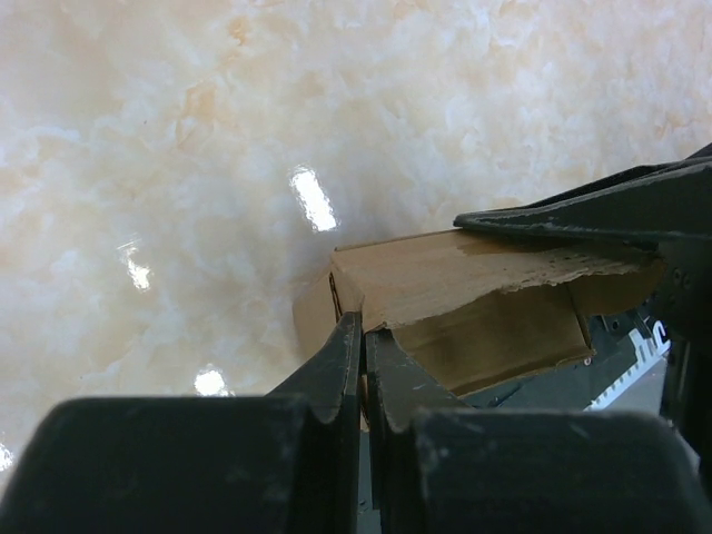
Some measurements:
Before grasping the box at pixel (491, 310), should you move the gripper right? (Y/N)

Y

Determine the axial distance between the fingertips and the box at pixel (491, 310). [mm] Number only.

24

